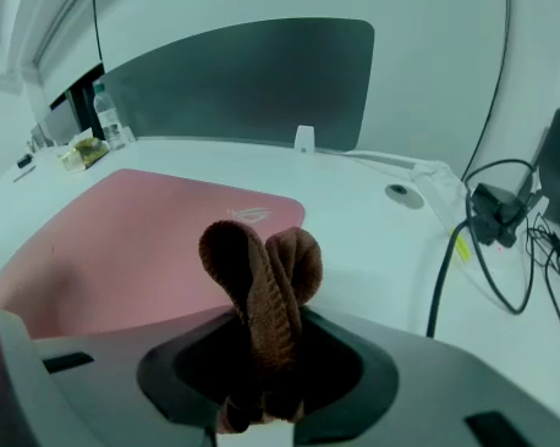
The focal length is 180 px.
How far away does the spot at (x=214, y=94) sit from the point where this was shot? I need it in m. 0.340 meters
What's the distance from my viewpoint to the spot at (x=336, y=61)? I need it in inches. 9.5 inches
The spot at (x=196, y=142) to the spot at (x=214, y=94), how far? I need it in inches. 5.6 inches
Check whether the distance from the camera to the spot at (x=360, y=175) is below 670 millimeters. yes
